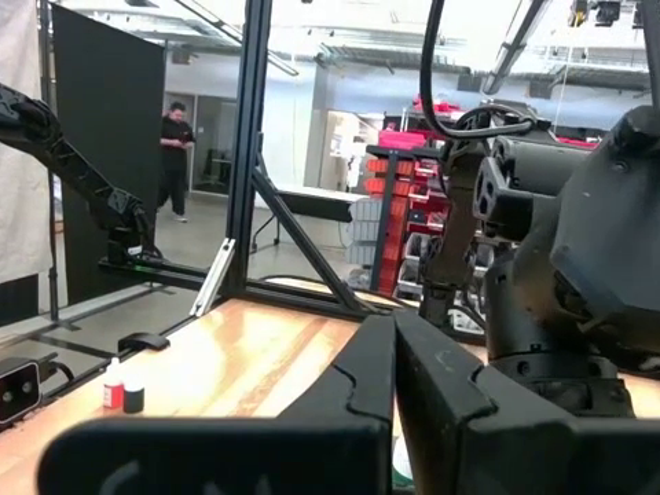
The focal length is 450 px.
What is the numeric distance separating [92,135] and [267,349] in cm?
229.2

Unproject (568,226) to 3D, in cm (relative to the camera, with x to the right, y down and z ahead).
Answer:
(7.9, -0.7, 14.4)

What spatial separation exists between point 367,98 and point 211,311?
4456 mm

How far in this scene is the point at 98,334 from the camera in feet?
7.813

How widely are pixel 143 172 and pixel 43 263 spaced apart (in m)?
0.786

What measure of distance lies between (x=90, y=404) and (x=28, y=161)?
7.332 ft

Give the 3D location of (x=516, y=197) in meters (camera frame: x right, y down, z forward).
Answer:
(0.090, -0.024, 0.213)

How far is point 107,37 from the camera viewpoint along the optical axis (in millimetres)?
2434

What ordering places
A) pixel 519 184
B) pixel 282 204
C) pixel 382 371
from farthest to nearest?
1. pixel 282 204
2. pixel 519 184
3. pixel 382 371

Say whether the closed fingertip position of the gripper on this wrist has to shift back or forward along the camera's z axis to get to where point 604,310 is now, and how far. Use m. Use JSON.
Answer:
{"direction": "forward", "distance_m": 0.026}

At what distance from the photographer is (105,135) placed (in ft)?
8.243

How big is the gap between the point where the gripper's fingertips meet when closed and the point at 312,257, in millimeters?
652

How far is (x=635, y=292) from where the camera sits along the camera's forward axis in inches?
5.08

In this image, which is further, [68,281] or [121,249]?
[68,281]

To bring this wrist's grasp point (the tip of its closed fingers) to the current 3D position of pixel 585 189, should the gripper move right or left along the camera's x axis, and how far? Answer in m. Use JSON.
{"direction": "right", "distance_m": 0.072}

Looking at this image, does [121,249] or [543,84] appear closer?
[121,249]

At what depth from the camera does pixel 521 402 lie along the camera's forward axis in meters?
0.061

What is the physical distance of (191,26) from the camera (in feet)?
15.427

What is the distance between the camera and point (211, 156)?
15.817 feet

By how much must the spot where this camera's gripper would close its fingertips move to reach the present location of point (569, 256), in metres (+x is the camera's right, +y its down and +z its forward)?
(0.062, -0.016, 0.032)

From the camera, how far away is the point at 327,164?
491.2cm

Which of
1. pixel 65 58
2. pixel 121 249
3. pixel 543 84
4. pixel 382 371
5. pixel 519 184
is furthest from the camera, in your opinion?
pixel 543 84

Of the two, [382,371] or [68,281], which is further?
[68,281]

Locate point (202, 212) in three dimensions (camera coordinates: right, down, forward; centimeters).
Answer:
(-135.4, -37.4, 483.4)

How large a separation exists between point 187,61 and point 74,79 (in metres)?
2.749

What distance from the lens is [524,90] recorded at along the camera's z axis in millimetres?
4427

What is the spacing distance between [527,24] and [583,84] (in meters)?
0.845
